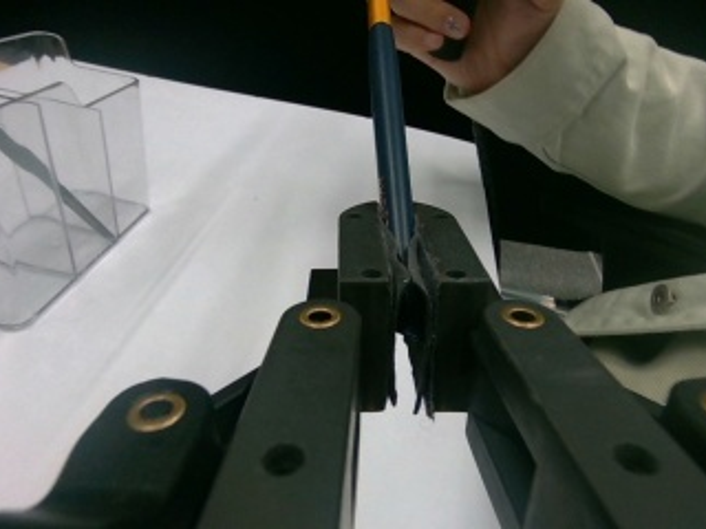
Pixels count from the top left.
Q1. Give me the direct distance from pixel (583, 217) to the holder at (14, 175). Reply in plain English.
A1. roughly 17.8 inches

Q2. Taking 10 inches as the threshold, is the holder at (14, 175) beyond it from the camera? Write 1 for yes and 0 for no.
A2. 0

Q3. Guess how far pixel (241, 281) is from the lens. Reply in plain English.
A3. The camera is 11.1 inches from pixel (241, 281).

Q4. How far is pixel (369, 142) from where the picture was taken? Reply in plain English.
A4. 18.9 inches, roughly.

